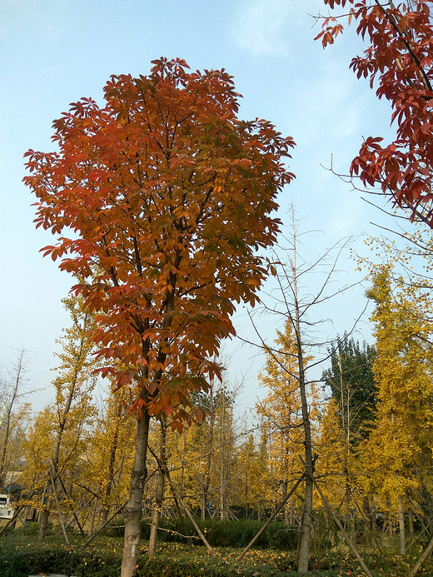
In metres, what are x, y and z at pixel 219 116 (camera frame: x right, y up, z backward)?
(0.03, 1.70, -3.80)

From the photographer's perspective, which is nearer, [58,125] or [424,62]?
[424,62]

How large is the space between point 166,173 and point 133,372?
177 cm

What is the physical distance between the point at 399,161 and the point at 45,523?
12.8 metres

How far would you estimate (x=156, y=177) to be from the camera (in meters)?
3.73

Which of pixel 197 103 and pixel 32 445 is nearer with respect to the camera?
pixel 197 103

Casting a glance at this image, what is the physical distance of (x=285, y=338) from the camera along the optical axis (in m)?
15.2

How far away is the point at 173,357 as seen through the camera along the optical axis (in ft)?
10.7

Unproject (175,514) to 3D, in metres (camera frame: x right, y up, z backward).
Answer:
(-1.87, -10.21, -17.33)

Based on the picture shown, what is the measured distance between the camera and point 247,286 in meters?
3.87

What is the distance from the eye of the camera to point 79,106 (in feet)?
13.5

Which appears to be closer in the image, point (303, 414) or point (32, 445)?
point (303, 414)

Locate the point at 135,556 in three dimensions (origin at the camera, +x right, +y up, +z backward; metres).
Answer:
(-0.71, -2.34, -3.34)

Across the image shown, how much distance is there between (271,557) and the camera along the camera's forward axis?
838 centimetres

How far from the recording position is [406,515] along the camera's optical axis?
21047 mm

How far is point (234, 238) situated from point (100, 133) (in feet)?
5.31

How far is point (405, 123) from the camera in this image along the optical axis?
224cm

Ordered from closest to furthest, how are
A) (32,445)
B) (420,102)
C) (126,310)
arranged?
1. (420,102)
2. (126,310)
3. (32,445)

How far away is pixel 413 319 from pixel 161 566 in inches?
319

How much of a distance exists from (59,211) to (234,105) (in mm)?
2219

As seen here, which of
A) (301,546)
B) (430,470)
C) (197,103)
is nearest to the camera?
(197,103)

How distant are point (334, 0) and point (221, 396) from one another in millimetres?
19778

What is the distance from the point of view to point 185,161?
3.07 m
